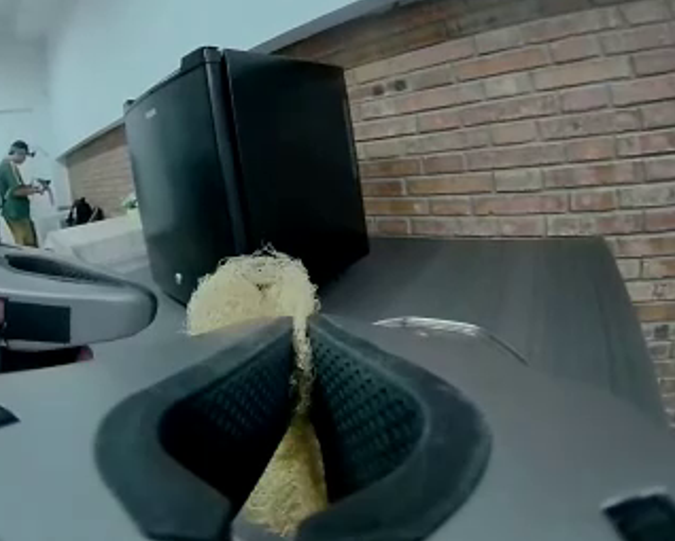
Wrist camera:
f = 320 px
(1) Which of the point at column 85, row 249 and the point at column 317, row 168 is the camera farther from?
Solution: point at column 85, row 249
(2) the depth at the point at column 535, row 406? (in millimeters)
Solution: 342
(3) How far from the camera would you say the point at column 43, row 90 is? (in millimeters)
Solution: 2436
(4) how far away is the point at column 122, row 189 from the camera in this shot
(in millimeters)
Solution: 2047
